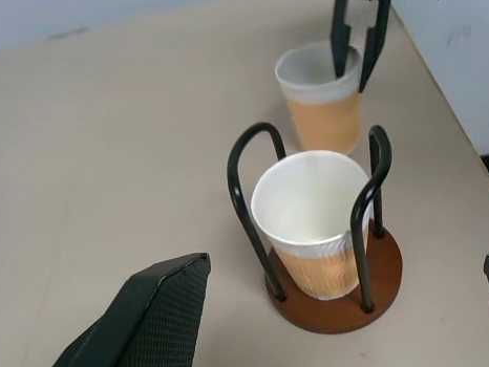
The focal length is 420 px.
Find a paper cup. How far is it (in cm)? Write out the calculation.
Location: (322, 102)
Edges: (285, 96), (357, 97)
Size in the image = sqrt((357 - 285)**2 + (97 - 96)**2) = 72 px
Real size ~ 6.1 cm
Depth = focal length * real size / size in the image = 420 * 6.1 / 72 = 35.6 cm
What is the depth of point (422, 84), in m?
0.433
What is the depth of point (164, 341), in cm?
7.5
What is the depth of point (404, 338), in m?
0.285
